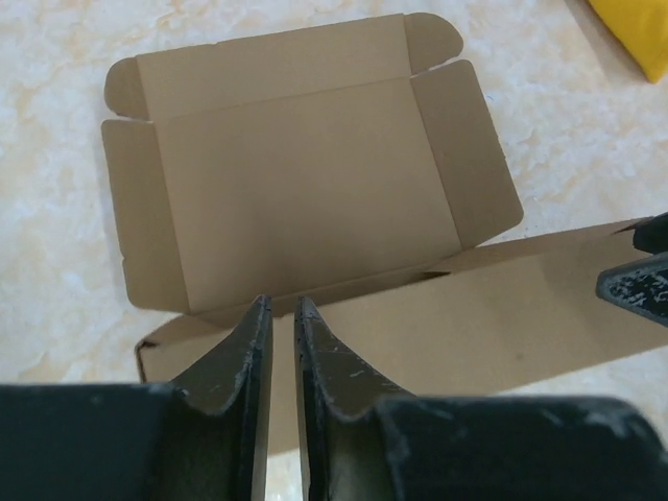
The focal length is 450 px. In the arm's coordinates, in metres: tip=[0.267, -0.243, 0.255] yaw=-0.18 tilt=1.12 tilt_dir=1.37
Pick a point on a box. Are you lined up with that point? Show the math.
Box: at (310, 182)
Going straight down, the gripper lands at: (267, 344)
Error right in the picture ≈ 0.037 m
Error up in the picture ≈ 0.145 m
Picture right, in the arm's axes = (cos(yaw), sin(yaw)) = (cos(-0.18), sin(-0.18)) = (0.984, -0.179)
Picture up, in the arm's axes = (-sin(yaw), cos(yaw)) = (0.179, 0.984)
Move = error right × picture right + error up × picture up = 0.037 × (0.984, -0.179) + 0.145 × (0.179, 0.984) = (0.062, 0.136) m
Target = tip + move = (0.267, -0.243) + (0.062, 0.136) = (0.329, -0.107) m
Length of the move = √(0.062² + 0.136²) = 0.149 m
Lined up (within 0.02 m)? 0.149 ≥ 0.02, so no
